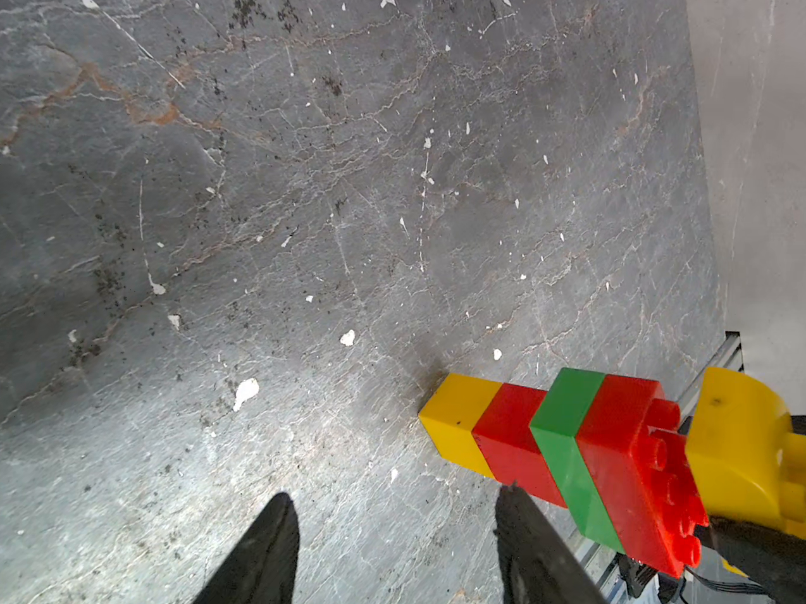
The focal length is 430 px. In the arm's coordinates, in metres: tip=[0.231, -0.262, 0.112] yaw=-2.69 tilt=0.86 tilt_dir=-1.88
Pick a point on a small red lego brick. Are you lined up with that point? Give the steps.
Small red lego brick: at (630, 443)
Going straight down, the gripper lands at: (245, 437)
Offset right in the picture ~ 0.087 m
Offset up in the picture ~ 0.005 m
Picture right, in the arm's axes = (cos(yaw), sin(yaw)) = (cos(-2.69), sin(-2.69)) = (-0.900, -0.436)
Picture up, in the arm's axes = (-sin(yaw), cos(yaw)) = (0.436, -0.900)
Move = offset right * picture right + offset up * picture up = 0.087 * (-0.900, -0.436) + 0.005 * (0.436, -0.900) = (-0.076, -0.042) m
Goal = tip + move = (0.231, -0.262) + (-0.076, -0.042) = (0.155, -0.304) m
Length of the move = sqrt((-0.076)**2 + (-0.042)**2) = 0.087 m
Lined up (within 0.02 m)? 0.087 >= 0.02, so no
